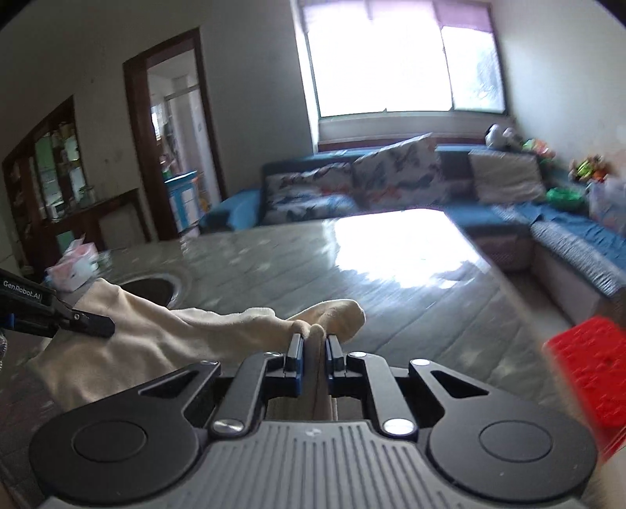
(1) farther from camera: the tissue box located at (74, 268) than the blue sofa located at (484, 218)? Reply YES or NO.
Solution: NO.
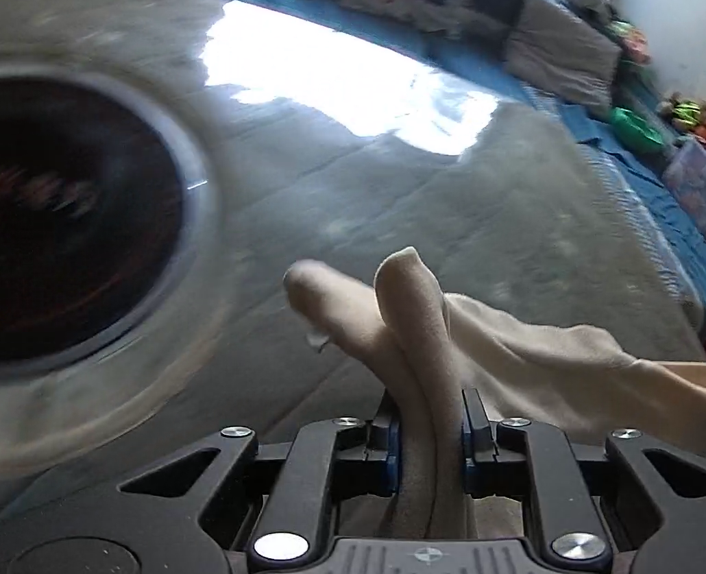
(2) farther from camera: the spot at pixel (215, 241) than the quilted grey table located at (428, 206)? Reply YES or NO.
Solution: NO.
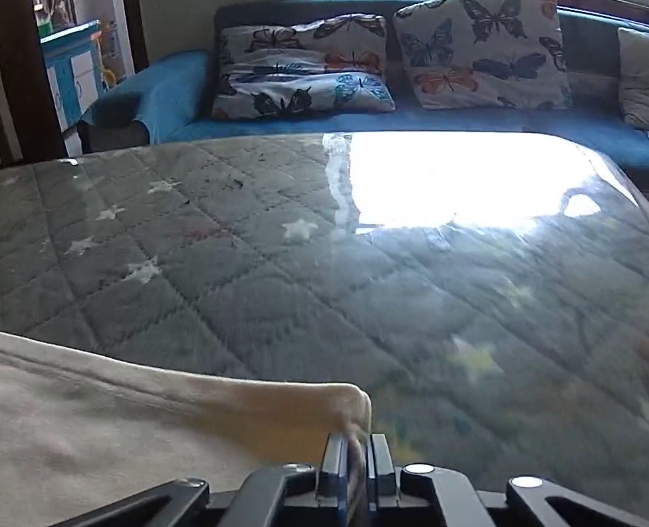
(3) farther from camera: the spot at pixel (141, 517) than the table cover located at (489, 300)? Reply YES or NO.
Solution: NO.
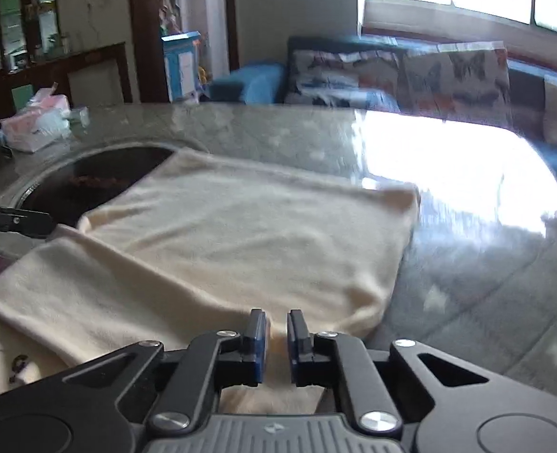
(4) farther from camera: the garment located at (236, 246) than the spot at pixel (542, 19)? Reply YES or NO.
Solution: NO.
